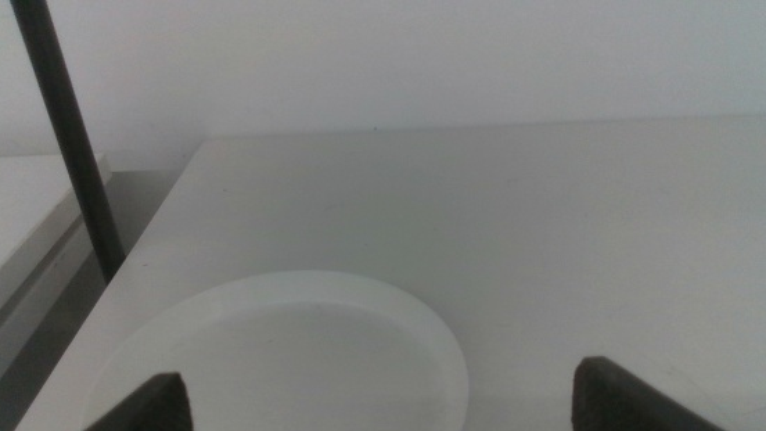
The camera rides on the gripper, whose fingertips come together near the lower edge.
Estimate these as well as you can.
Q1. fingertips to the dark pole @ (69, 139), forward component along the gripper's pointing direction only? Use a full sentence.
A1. The remaining forward travel before the fingers are even with the dark pole @ (69, 139) is 11.9 in.

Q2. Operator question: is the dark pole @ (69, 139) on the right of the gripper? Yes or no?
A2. No

